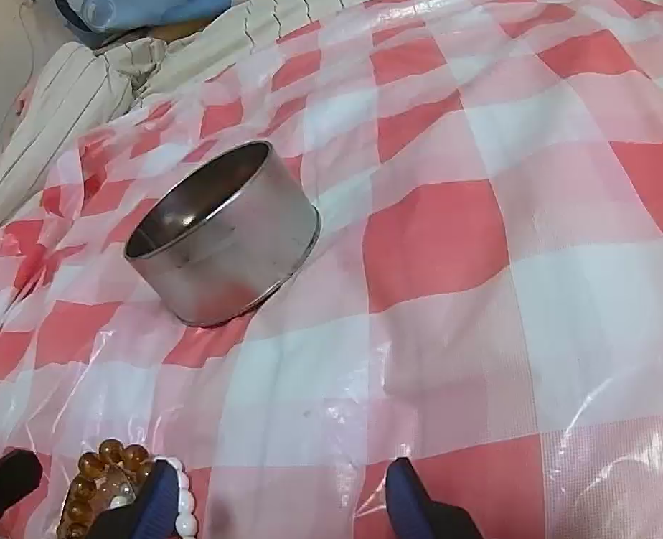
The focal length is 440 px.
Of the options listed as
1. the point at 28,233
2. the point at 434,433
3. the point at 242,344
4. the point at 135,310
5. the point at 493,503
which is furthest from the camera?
the point at 28,233

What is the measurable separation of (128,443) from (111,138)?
514 millimetres

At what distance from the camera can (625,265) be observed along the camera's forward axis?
0.383 feet

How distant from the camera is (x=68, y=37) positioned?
0.89 meters

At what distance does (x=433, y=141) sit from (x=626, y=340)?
13.3 cm

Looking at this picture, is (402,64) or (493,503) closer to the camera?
(493,503)

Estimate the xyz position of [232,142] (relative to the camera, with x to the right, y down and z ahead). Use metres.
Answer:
(-0.086, -0.117, 0.382)

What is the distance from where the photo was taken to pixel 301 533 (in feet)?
0.37

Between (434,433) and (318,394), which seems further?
(318,394)

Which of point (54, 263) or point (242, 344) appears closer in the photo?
point (242, 344)

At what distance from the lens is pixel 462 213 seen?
165 millimetres

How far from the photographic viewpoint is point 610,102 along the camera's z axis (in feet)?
0.54

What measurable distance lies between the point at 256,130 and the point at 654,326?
34.8 cm

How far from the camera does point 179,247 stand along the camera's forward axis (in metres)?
0.19

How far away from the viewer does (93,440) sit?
0.18m

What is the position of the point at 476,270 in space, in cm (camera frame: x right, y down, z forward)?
(4.9, -0.1, 14.4)

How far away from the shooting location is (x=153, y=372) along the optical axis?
202mm

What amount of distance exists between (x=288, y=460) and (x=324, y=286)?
0.07 meters

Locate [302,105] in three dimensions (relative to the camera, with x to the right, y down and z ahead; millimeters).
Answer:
(-20, -133, 341)

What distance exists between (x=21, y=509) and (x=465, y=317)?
0.754ft

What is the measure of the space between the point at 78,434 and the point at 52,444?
0.02 metres

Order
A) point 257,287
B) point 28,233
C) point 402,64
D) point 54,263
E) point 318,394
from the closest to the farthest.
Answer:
point 318,394
point 257,287
point 402,64
point 54,263
point 28,233

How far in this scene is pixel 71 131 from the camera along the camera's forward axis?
2.097 feet
